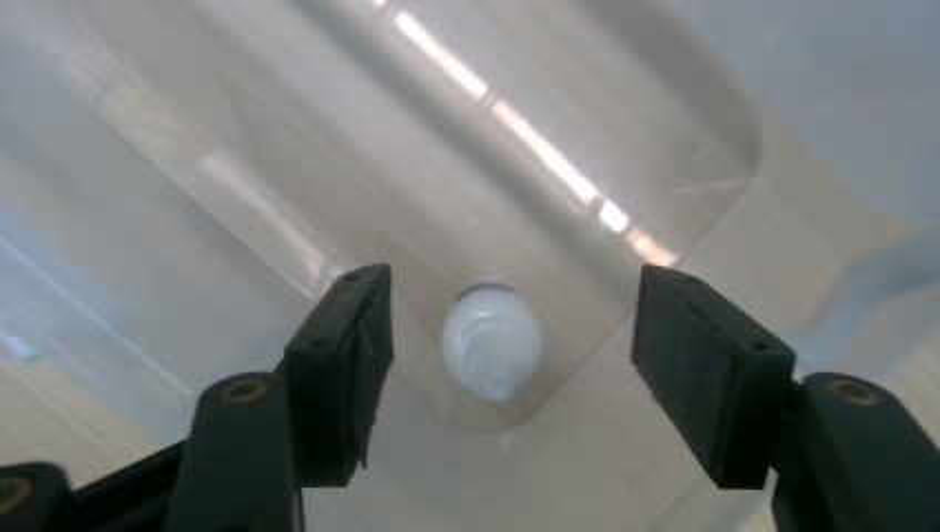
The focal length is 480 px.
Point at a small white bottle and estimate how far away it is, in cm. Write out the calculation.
Position in the image: (491, 338)
Edge pixels: (455, 305), (529, 378)
Size in the image = sqrt((529 - 455)^2 + (378 - 305)^2) = 104 px
Real size: about 3.2 cm
Distance = focal length * real size / size in the image = 480 * 3.2 / 104 = 14.8 cm
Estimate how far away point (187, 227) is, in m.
0.195
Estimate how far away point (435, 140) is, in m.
0.192
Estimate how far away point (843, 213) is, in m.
0.199
